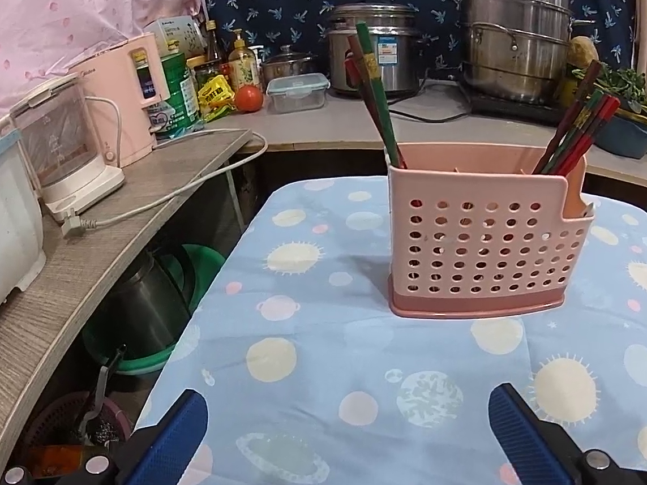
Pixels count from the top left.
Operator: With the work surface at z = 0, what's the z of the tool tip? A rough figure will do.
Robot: I'd estimate 0.13 m.
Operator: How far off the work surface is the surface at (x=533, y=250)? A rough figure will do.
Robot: Its height is 0.07 m.
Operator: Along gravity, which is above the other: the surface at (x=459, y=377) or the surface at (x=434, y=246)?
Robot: It's the surface at (x=434, y=246).
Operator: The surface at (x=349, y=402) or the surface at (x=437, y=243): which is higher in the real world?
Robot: The surface at (x=437, y=243) is higher.
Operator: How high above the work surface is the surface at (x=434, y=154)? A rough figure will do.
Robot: It's 0.13 m up.
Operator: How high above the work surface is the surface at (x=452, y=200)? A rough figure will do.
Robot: It's 0.12 m up.
